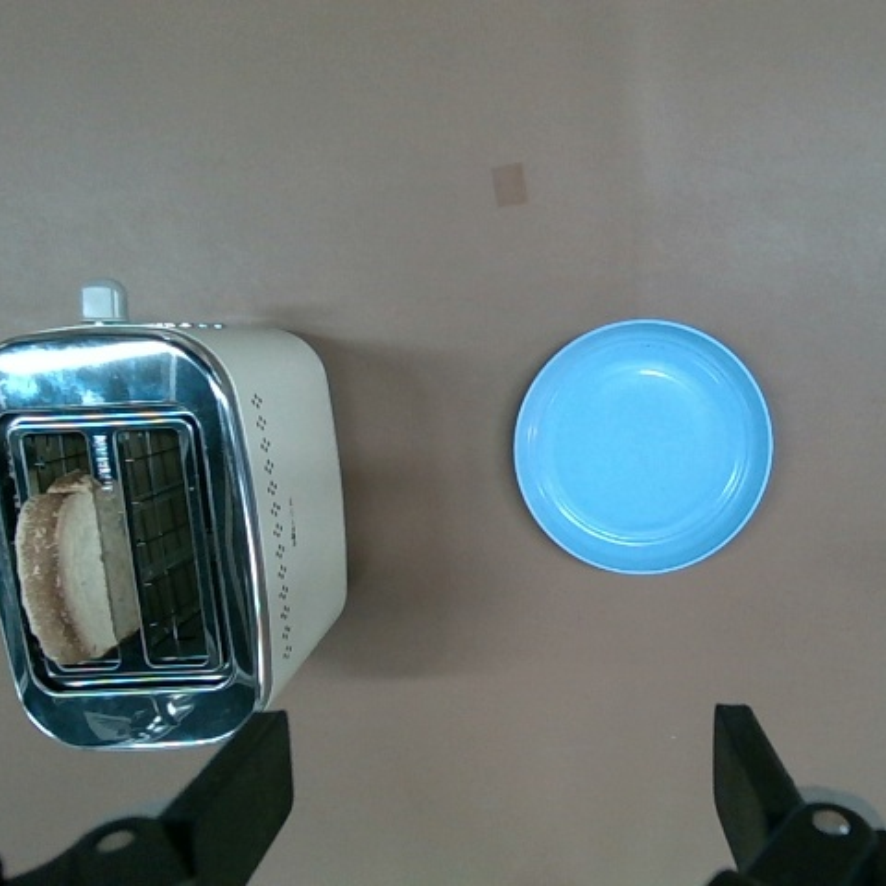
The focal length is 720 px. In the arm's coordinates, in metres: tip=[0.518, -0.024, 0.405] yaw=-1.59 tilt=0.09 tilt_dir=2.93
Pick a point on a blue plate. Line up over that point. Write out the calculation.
Blue plate: pixel (643, 438)
Where the gripper would land: (548, 436)
Gap right in the picture ≈ 0.075 m
Gap up in the picture ≈ -0.003 m
Picture right, in the arm's axes = (cos(yaw), sin(yaw)) = (cos(-1.59), sin(-1.59)) = (-0.019, -1.000)
Picture up, in the arm's axes = (-sin(yaw), cos(yaw)) = (1.000, -0.019)
Move = gap right * picture right + gap up * picture up = 0.075 * (-0.019, -1.000) + (-0.003) * (1.000, -0.019) = (-0.004, -0.075) m
New position = tip + move = (0.518, -0.024) + (-0.004, -0.075) = (0.514, -0.099) m
Distance to move = sqrt((-0.004)^2 + (-0.075)^2) = 0.075 m
Lined up before the move (within 0.02 m)? 0.075 >= 0.02, so no
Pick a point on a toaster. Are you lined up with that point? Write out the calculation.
Toaster: pixel (200, 423)
Where the gripper would land: (548, 436)
Gap right in the picture ≈ -0.186 m
Gap up in the picture ≈ 0.038 m
Picture right, in the arm's axes = (cos(yaw), sin(yaw)) = (cos(-1.59), sin(-1.59)) = (-0.019, -1.000)
Picture up, in the arm's axes = (-sin(yaw), cos(yaw)) = (1.000, -0.019)
Move = gap right * picture right + gap up * picture up = -0.186 * (-0.019, -1.000) + 0.038 * (1.000, -0.019) = (0.042, 0.185) m
New position = tip + move = (0.518, -0.024) + (0.042, 0.185) = (0.560, 0.161) m
Distance to move = sqrt(0.042^2 + 0.185^2) = 0.190 m
Lined up (within 0.02 m)? 0.190 >= 0.02, so no
